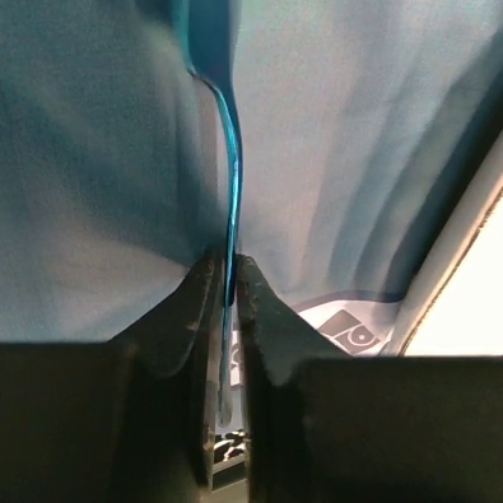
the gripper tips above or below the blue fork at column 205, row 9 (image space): Below.
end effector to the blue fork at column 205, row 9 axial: 9mm.
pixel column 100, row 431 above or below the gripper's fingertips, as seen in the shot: Below.
